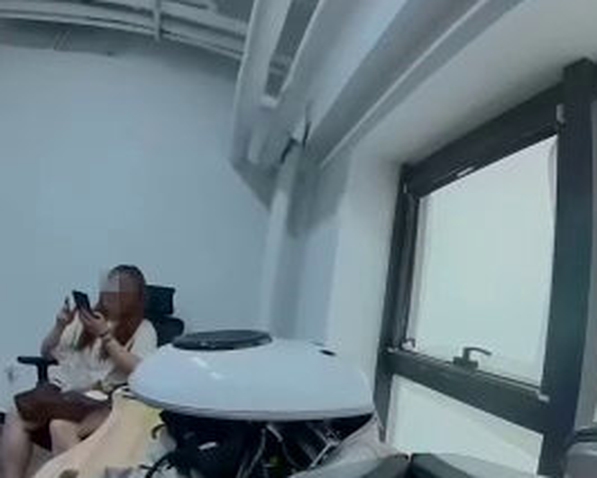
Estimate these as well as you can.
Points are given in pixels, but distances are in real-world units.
Operator: Kindly provide the distance between pixel (x=443, y=288) and pixel (x=519, y=209).
Robot: 0.45 m
Operator: Kindly provide the distance between pixel (x=519, y=104) and pixel (x=295, y=288).
Robot: 1.66 m
Operator: Kindly provide the distance between pixel (x=216, y=178) and pixel (x=232, y=319).
Robot: 0.97 m
Operator: How far from the camera would you say pixel (x=443, y=288) is?
Robot: 1.21 m
